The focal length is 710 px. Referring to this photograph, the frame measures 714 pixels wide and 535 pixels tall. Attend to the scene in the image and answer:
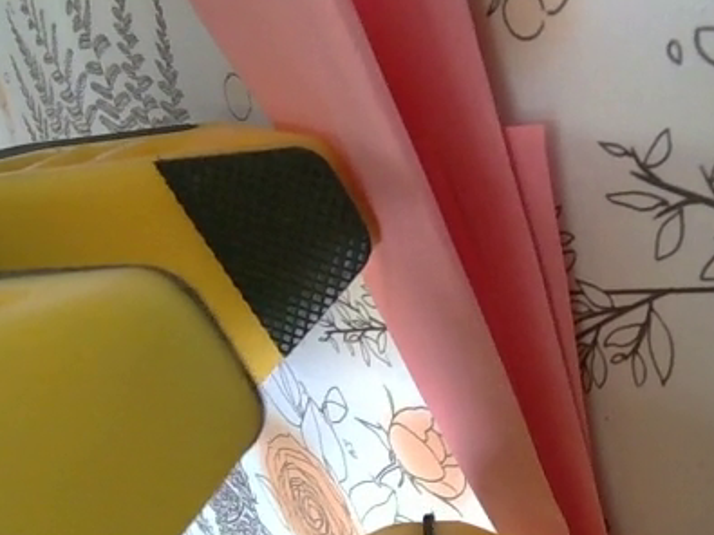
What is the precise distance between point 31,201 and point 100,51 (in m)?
0.092

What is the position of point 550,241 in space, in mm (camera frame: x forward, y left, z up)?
(73, -20, 3)

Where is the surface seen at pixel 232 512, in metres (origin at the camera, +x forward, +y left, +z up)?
(0.209, 0.036, -0.072)

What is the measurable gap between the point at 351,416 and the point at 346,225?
0.053m

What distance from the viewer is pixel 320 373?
130 mm

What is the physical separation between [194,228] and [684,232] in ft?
0.181

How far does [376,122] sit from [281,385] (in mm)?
81

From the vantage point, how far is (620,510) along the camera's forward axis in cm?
7.8

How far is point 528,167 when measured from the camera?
0.072 metres

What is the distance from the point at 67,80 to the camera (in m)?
0.193

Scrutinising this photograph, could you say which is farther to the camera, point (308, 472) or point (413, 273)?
point (308, 472)

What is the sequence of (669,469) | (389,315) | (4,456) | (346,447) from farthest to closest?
(346,447), (389,315), (669,469), (4,456)

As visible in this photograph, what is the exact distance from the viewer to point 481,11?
0.071 m

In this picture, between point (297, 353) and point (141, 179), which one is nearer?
point (141, 179)

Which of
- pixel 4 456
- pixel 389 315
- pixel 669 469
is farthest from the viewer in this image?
pixel 389 315

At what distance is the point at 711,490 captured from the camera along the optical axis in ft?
0.220

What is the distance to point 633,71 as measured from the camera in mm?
60

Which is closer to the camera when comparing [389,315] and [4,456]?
[4,456]

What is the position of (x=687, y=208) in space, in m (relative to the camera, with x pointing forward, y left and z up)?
(0.060, -0.029, 0.005)

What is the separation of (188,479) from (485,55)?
5.0cm

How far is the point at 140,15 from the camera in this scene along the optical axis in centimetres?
14.1

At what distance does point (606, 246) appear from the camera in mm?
68

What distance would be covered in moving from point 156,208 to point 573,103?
50 millimetres
